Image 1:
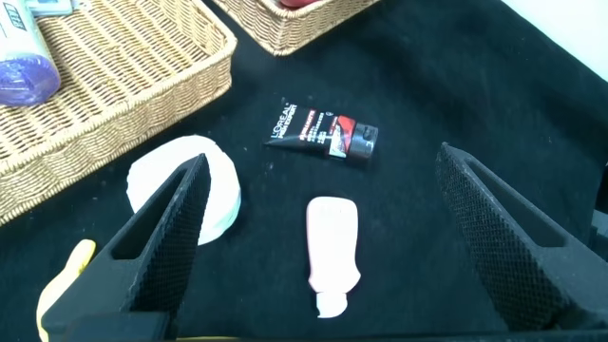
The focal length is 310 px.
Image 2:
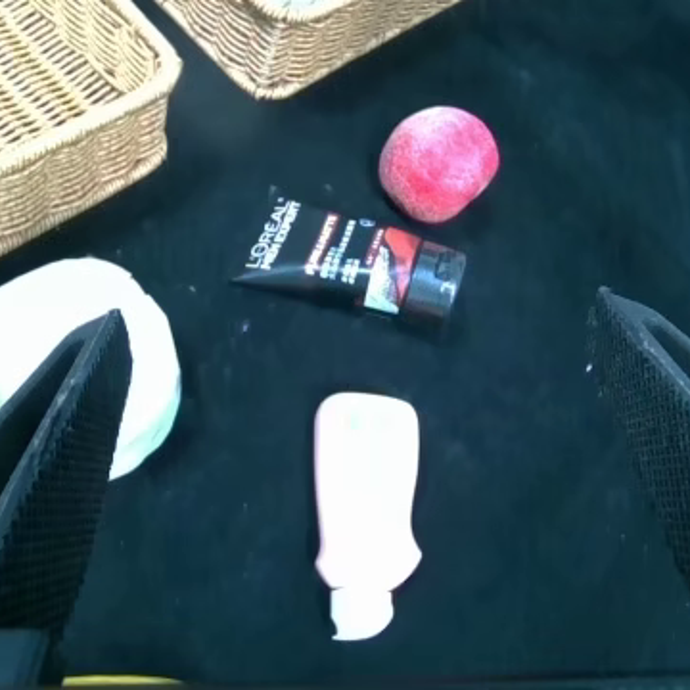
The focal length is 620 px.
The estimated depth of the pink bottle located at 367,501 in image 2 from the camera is 29.6cm.
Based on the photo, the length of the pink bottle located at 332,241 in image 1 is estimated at 11.4cm.
